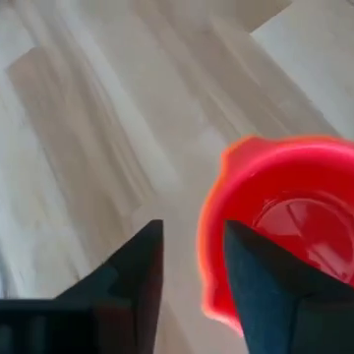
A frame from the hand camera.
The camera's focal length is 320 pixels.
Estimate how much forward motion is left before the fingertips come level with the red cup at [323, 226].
41 mm
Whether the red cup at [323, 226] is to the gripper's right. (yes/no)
Yes
